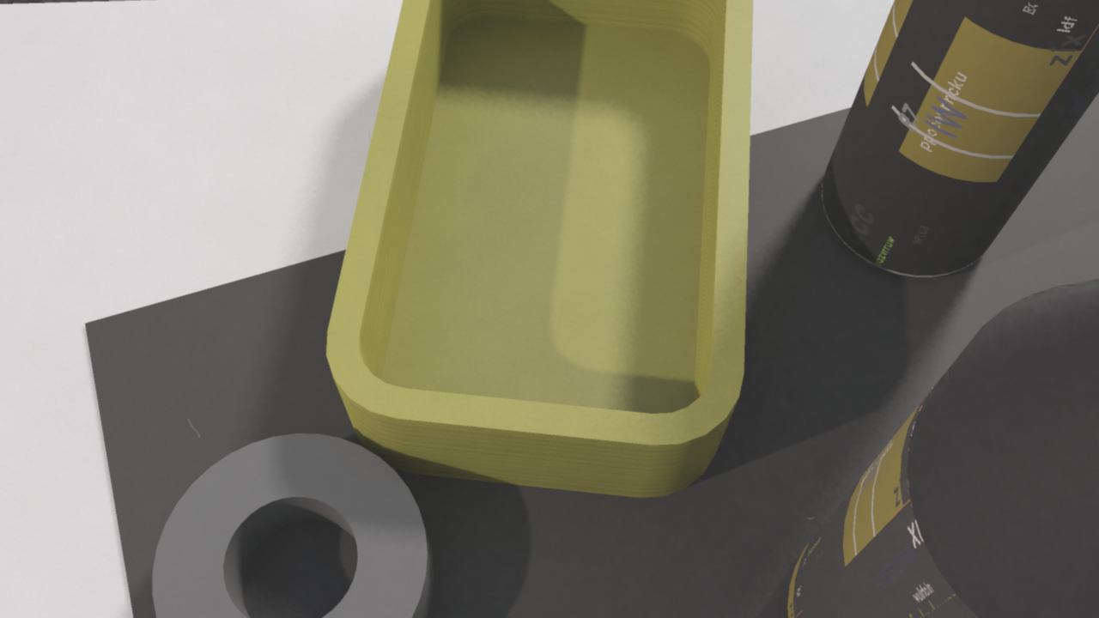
Estimate depth: the tray @ column 552, row 244. [centimetres]
=> 32.2 cm
Find the distance between the spot at column 118, row 67 and the camera. [centimetres]
=> 35.7 cm
What is the distance between the camera and the spot at column 1021, row 236 (centimetres)?
=> 32.8 cm
How far does the camera sit from the spot at column 386, row 608 (centimetres)?
=> 25.6 cm
How far does the spot at column 1021, row 236 sit from the tray @ column 552, row 244 (centimetres)?
=> 14.2 cm
Camera distance of the spot at column 594, row 396 (centimetres)?
=> 29.9 cm
How far from the camera would you say the spot at column 362, row 239 is (centimetres)?
=> 28.0 cm
Less than 20 cm between the lens and the spot at column 268, row 400? (yes/no)
=> No
